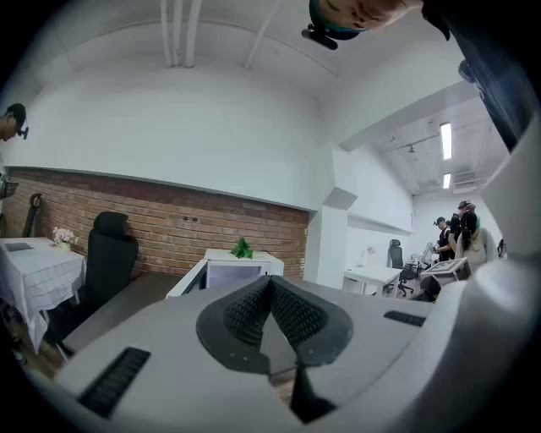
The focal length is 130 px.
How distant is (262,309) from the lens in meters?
0.09

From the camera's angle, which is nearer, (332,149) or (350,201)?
(332,149)

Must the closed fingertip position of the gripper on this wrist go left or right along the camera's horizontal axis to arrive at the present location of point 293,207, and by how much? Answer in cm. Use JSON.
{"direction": "right", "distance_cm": 20.9}

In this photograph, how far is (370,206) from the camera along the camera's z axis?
1.74 m

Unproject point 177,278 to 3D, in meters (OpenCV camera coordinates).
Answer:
(-0.662, 0.454, 0.731)

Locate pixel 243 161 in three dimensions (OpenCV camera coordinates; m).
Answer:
(-0.215, -0.424, 0.947)

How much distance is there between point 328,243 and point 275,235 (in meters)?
0.52

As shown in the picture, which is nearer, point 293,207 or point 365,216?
point 293,207

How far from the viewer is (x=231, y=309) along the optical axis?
6.2cm

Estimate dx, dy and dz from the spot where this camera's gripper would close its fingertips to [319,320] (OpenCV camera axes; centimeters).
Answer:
(1.9, 0.5, -5.4)

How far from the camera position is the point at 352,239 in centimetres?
166.2

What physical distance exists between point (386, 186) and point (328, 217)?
2.42 m

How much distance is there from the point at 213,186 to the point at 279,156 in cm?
63.6

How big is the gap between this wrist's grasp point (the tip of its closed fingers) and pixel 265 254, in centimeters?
76.7

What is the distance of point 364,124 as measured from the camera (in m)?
0.90

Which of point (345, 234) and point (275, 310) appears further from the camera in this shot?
point (345, 234)

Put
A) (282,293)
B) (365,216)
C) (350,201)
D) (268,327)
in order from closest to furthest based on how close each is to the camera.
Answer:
(282,293) < (268,327) < (350,201) < (365,216)

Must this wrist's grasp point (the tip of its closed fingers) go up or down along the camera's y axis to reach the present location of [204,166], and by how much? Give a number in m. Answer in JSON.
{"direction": "up", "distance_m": 0.403}

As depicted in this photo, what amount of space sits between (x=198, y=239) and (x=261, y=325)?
0.96 metres

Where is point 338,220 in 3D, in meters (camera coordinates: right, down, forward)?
(0.714, 0.057, 1.241)

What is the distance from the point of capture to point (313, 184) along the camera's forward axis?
1231 mm

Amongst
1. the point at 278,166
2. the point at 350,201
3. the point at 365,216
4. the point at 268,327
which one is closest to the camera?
the point at 268,327

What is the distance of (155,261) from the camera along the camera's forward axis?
0.72 meters

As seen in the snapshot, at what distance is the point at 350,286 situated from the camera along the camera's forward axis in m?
1.49

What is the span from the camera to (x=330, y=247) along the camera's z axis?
3.788ft

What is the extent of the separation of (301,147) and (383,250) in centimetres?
273.2

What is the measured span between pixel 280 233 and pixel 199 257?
707mm
